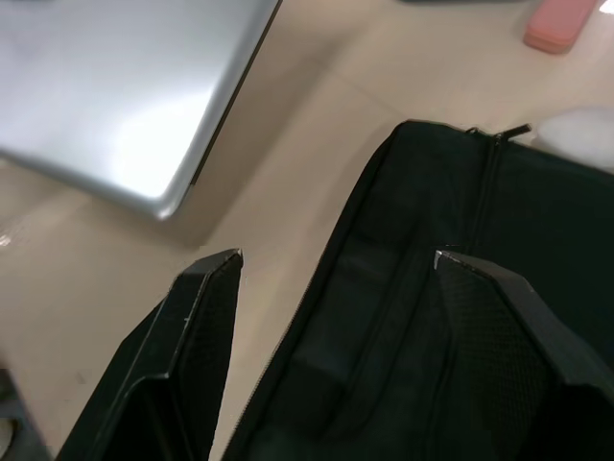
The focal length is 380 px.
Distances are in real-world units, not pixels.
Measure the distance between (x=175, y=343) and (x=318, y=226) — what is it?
249mm

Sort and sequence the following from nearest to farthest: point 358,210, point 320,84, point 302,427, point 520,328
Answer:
point 520,328 → point 302,427 → point 358,210 → point 320,84

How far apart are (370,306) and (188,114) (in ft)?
0.552

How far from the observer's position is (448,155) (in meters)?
0.311

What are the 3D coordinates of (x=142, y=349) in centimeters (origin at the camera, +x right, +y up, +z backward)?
(-2.7, -2.0, -6.3)

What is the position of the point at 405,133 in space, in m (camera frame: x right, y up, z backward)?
(0.085, 0.081, -0.323)

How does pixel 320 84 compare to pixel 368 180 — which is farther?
pixel 320 84

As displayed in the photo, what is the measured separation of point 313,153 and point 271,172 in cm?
4.5

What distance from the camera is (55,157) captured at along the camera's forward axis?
243mm

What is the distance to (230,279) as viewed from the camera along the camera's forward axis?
92mm

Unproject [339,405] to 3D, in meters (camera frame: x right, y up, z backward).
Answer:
(0.019, -0.103, -0.217)

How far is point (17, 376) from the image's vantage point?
0.240m

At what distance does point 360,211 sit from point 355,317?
8.3 cm

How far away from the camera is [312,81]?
405 mm

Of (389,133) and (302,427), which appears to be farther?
(389,133)

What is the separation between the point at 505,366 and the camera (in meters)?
0.068

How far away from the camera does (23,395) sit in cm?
23.4

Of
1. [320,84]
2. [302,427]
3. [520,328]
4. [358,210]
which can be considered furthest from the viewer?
[320,84]

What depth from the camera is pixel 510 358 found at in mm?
66

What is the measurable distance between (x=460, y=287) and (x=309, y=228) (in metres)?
0.219

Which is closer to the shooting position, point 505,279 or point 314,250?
point 505,279

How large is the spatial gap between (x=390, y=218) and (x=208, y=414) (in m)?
0.227

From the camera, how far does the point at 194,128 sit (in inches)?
9.23
